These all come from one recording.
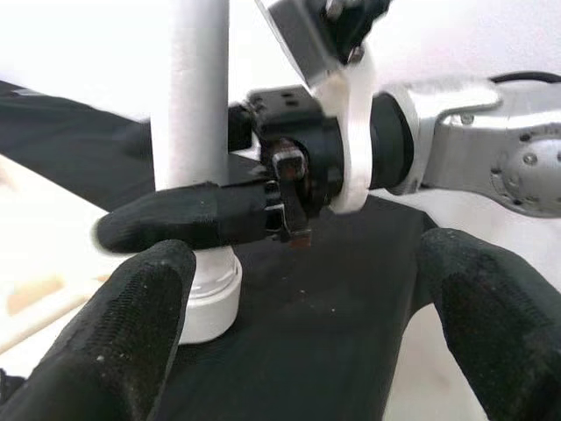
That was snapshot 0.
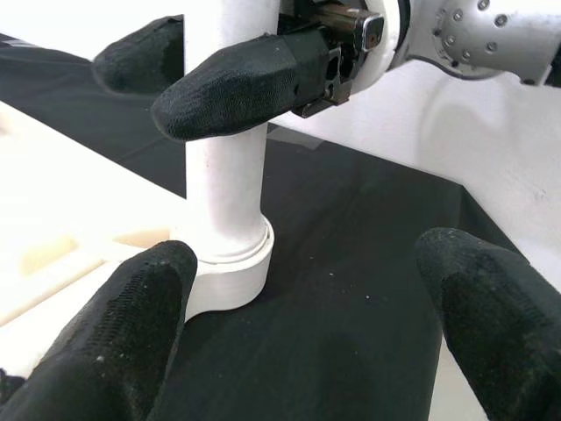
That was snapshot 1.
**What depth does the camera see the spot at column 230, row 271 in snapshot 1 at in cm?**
23.1

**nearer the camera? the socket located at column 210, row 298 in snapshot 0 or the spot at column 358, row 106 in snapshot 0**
spot at column 358, row 106 in snapshot 0

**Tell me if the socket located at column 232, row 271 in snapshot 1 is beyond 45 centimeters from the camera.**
no

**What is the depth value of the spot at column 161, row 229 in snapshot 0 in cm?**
14.7

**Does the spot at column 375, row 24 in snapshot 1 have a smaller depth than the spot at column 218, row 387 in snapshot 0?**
yes

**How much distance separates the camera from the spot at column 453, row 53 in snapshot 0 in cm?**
34.3

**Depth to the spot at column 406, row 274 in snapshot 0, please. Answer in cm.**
36.5

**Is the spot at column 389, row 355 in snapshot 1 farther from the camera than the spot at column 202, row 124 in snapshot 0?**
yes

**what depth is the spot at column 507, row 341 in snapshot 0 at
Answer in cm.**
6.6

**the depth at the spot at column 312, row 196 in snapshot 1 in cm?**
39.2

